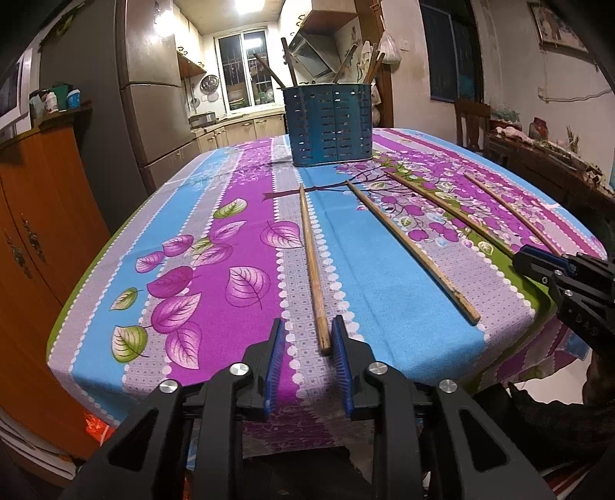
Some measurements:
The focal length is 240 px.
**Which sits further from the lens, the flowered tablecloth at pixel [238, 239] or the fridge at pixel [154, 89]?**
The fridge

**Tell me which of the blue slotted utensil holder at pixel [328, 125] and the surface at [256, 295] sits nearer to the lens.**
The surface at [256, 295]

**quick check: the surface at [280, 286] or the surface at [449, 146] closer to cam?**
The surface at [280, 286]

